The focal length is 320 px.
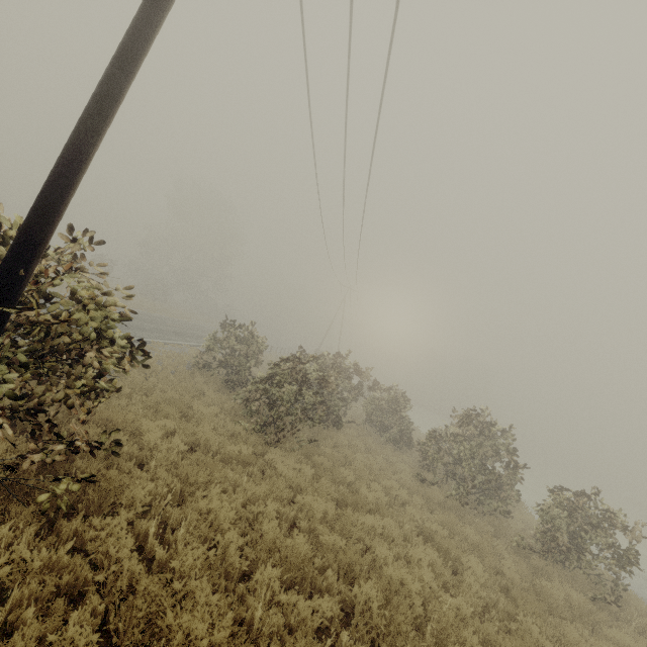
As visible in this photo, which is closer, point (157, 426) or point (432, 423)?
point (157, 426)

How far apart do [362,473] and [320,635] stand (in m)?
5.71

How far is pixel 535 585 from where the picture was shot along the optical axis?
324 inches

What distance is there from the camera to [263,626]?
4.08 m

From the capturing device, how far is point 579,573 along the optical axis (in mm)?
9383

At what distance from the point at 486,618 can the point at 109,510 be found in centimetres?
731

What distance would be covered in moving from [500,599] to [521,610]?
76 cm

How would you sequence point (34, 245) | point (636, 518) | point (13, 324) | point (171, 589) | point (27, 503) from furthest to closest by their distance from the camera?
point (636, 518) → point (27, 503) → point (13, 324) → point (171, 589) → point (34, 245)

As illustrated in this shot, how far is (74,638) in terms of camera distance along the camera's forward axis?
2.98 meters

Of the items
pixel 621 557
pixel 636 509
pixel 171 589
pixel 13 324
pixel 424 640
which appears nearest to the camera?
pixel 171 589

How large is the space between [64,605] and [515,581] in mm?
8927

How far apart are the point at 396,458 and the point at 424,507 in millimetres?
3789

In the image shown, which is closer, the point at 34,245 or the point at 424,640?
the point at 34,245

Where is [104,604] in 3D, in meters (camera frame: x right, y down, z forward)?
(-2.44, 3.13, 3.61)

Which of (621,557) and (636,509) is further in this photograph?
(636,509)

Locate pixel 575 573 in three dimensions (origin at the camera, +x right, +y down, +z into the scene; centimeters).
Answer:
(734, 728, 941)

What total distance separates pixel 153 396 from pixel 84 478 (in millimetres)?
4148

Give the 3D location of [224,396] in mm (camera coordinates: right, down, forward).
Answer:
(-3694, 2747, 12125)

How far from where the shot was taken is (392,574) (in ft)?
18.2

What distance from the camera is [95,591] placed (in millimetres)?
3676

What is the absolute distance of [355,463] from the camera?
11148 mm
